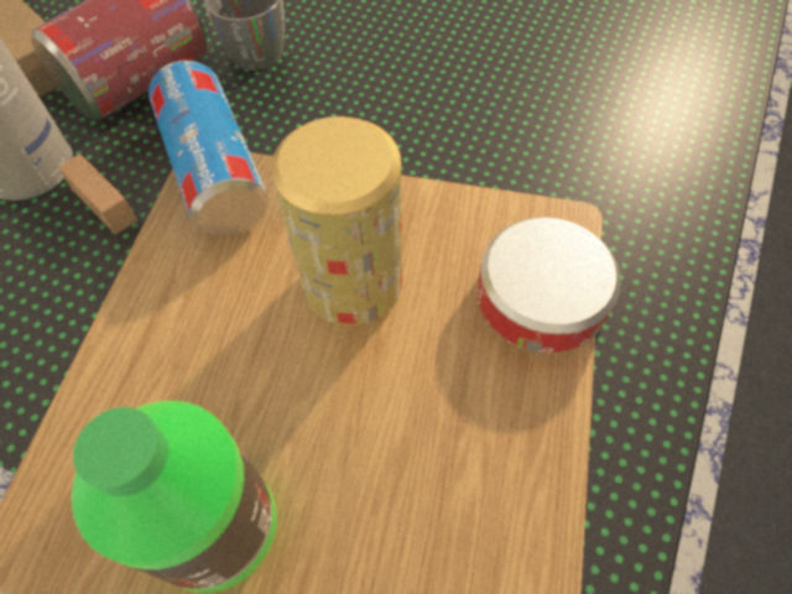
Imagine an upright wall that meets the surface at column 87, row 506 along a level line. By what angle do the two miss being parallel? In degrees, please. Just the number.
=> 38
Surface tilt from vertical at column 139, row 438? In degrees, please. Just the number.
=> 90
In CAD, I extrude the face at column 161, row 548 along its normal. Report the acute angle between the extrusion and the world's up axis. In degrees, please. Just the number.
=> 53
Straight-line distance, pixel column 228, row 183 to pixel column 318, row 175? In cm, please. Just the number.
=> 11
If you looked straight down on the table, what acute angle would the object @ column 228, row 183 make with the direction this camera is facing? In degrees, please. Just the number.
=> 22
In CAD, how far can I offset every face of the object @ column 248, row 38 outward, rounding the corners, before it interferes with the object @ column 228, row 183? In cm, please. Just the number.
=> 4
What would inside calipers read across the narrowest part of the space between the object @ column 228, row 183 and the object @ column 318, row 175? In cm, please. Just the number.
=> 5
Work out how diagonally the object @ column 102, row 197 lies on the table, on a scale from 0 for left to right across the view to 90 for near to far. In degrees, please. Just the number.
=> 45
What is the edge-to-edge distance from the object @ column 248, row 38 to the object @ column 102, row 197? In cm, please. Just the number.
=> 15
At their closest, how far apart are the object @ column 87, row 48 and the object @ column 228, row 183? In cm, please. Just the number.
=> 2
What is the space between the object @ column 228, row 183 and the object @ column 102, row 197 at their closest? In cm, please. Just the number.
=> 4
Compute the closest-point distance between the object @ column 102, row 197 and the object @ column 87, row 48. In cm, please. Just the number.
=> 4
